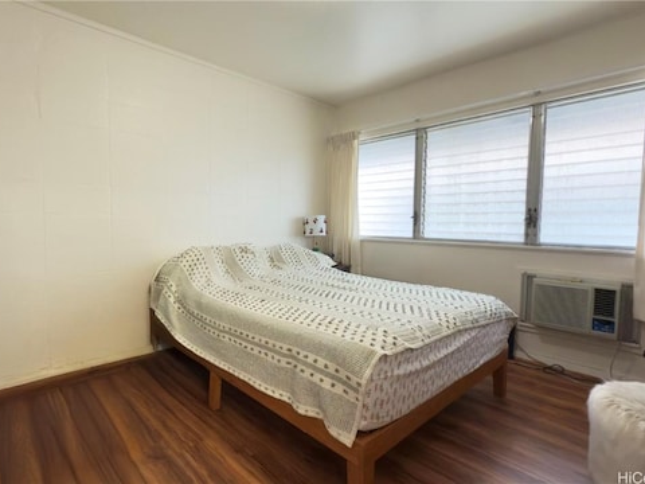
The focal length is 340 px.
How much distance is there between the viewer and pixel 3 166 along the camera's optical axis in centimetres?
186

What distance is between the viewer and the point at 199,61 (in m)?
2.84

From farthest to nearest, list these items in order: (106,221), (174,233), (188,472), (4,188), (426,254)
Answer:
(426,254) > (174,233) > (106,221) > (4,188) > (188,472)

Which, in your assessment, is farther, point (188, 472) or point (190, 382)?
point (190, 382)

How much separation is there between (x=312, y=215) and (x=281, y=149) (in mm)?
869

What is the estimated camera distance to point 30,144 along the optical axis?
6.44 feet

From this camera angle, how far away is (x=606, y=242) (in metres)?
2.69

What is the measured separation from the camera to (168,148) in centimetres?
268

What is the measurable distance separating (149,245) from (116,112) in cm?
104

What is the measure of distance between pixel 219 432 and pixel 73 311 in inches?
55.6

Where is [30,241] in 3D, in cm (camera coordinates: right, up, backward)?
(-193, 0, -198)

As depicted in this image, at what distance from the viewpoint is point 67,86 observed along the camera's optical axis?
2.11m

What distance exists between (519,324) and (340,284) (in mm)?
1572

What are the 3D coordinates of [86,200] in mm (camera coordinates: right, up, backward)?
(-1706, 295, -2228)

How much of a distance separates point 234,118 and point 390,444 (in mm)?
2903

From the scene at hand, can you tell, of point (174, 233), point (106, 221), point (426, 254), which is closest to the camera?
point (106, 221)

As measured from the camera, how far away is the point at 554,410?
2.19 m

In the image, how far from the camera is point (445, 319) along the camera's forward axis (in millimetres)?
1755

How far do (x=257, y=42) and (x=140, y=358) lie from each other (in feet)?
8.79

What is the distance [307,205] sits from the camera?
402cm

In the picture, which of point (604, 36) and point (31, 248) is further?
point (604, 36)

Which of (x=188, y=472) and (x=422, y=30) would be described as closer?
(x=188, y=472)

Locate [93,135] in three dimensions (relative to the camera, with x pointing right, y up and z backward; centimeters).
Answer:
(-167, 77, -225)
